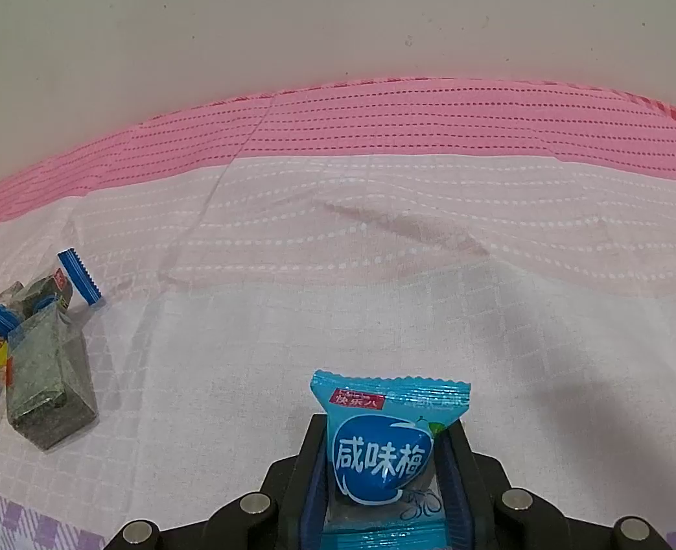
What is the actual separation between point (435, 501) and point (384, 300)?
0.09 metres

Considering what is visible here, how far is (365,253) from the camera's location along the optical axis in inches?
7.34

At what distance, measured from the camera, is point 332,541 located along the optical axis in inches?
3.69

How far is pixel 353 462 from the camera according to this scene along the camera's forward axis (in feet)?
0.31

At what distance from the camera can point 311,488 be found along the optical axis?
8.0 centimetres

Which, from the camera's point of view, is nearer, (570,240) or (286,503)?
(286,503)

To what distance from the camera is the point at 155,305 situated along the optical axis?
181 millimetres

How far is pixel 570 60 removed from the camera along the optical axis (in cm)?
32.1

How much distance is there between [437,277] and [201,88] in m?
0.35

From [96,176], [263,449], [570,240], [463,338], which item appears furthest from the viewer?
[96,176]

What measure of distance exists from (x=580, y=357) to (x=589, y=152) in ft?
0.67

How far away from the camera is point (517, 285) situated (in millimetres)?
161

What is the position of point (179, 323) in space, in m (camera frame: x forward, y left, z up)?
(0.170, 0.072, -0.020)

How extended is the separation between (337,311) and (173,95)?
358 mm

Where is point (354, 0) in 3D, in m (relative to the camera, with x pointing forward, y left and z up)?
(0.315, -0.008, 0.262)

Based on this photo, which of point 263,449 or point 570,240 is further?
point 570,240

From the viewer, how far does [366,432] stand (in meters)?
0.10

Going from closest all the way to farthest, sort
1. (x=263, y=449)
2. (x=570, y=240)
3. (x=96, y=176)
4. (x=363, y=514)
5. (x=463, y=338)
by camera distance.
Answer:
1. (x=363, y=514)
2. (x=263, y=449)
3. (x=463, y=338)
4. (x=570, y=240)
5. (x=96, y=176)

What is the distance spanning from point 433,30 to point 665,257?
0.959 ft

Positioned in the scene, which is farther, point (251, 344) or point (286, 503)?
point (251, 344)

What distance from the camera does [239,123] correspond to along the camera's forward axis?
0.33 metres

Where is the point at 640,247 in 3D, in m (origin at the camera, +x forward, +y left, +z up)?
(0.173, -0.164, 0.021)

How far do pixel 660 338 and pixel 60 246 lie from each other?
0.37 m
